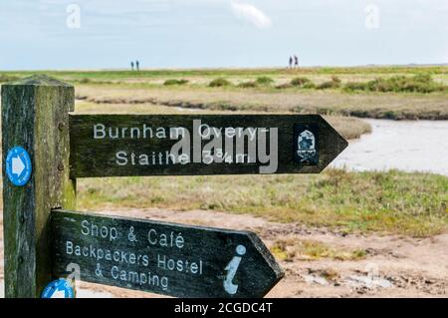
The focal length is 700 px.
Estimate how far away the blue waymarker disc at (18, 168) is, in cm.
315.8
